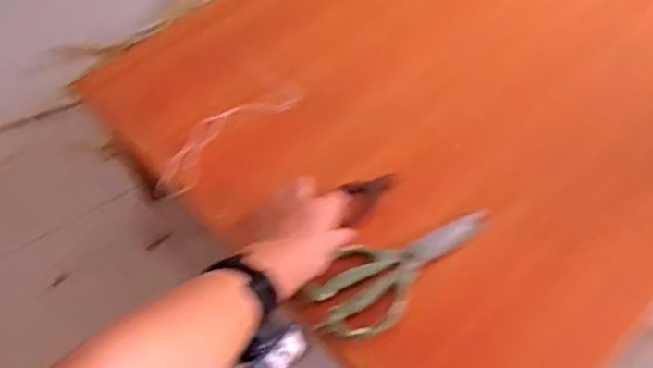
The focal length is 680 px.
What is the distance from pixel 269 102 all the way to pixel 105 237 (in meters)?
0.44

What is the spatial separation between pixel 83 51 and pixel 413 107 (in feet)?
2.71

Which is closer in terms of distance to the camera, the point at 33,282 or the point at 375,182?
the point at 375,182

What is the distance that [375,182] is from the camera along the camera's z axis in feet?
2.53

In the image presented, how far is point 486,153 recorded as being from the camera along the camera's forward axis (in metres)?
0.79

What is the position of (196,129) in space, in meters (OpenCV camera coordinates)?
(-0.163, -0.068, 0.855)

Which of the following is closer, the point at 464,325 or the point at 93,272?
the point at 464,325

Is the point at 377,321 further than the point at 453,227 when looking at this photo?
No

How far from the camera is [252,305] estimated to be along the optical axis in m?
0.53

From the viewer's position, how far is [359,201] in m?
0.75

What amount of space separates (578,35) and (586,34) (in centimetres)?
1.0

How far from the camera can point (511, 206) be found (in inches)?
29.20

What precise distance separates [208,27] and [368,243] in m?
0.47

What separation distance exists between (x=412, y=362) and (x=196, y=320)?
24.5 cm

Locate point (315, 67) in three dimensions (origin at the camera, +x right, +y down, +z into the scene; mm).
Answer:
(-14, -159, 922)

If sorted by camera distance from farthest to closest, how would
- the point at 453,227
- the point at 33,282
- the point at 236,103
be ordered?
the point at 33,282 → the point at 236,103 → the point at 453,227

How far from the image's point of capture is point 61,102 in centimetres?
127.7

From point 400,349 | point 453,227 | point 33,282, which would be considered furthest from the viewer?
point 33,282

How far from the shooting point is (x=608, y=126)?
810 mm

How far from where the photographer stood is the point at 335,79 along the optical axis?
903 mm

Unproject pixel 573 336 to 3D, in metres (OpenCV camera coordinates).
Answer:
(0.237, 0.146, 0.651)

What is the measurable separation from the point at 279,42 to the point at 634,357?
0.64 m

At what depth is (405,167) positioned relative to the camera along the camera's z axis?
2.573 feet
